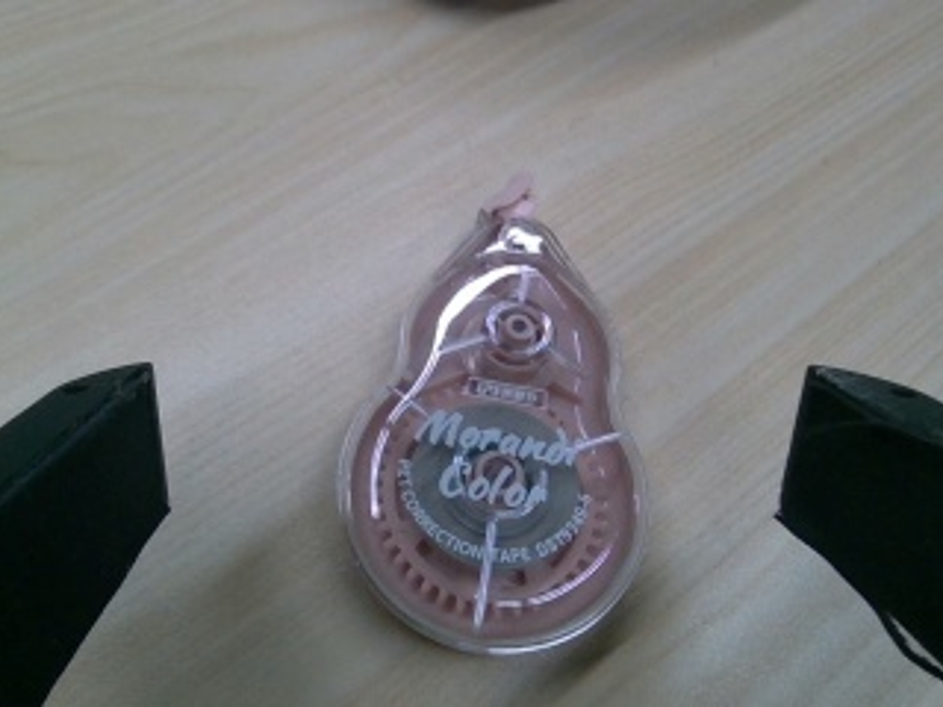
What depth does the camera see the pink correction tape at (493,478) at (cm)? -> approx. 10.5 cm
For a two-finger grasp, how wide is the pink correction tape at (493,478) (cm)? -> approx. 5.0 cm
